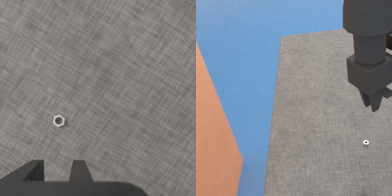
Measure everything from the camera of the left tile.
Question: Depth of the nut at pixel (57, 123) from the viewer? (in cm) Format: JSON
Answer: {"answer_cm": 20.9}

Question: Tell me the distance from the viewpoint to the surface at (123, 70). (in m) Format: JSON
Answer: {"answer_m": 0.210}

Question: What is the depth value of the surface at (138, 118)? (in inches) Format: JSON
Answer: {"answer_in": 8.4}

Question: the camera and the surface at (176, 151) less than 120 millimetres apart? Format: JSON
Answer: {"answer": false}

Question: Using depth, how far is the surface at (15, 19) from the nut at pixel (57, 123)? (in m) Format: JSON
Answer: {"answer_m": 0.097}

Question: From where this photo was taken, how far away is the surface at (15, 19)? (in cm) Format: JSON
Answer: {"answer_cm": 20.2}

